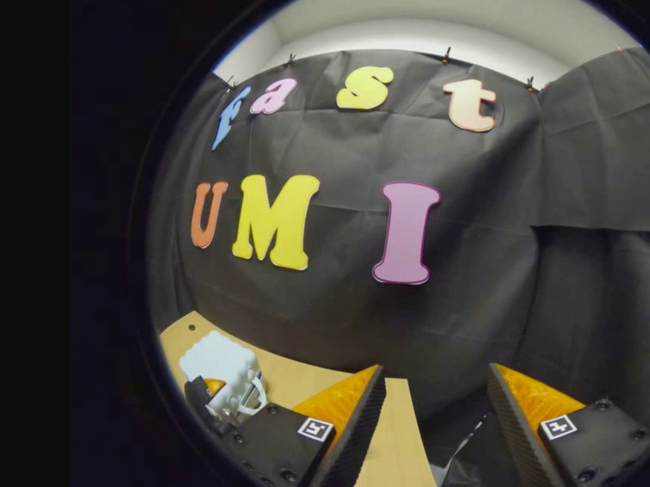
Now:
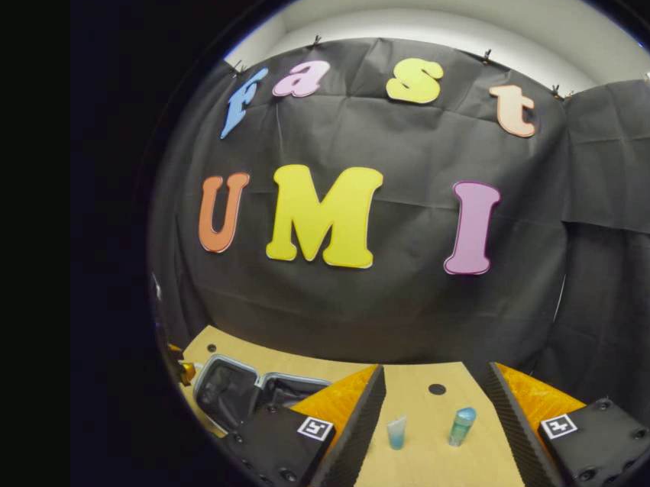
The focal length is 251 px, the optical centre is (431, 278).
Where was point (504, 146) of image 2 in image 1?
[453, 143]
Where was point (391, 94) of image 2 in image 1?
[340, 103]
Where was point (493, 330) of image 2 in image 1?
[440, 348]
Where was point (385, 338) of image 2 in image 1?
[322, 342]
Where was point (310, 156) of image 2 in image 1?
[268, 167]
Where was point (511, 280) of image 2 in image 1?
[464, 294]
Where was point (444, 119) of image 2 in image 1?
[390, 122]
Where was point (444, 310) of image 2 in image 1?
[382, 320]
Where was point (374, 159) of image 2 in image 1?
[318, 167]
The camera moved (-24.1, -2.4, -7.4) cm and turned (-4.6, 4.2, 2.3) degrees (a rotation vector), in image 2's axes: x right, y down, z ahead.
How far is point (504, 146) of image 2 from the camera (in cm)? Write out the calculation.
Same point in image 1: (453, 143)
Lens distortion: too large to triangulate
Depth ≈ 70.7 cm
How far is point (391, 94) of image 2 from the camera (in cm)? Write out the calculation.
Same point in image 1: (340, 103)
Lens distortion: too large to triangulate
Depth ≈ 60.2 cm
